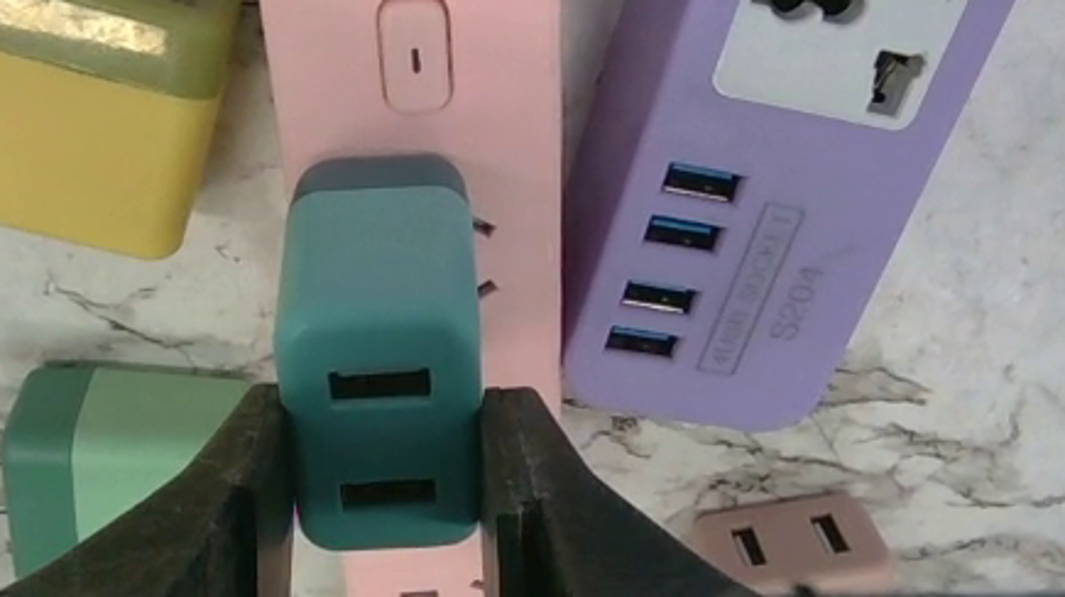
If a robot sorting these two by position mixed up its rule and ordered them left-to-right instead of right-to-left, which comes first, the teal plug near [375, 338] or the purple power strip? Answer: the teal plug
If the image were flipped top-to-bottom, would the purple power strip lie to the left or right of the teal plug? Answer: right
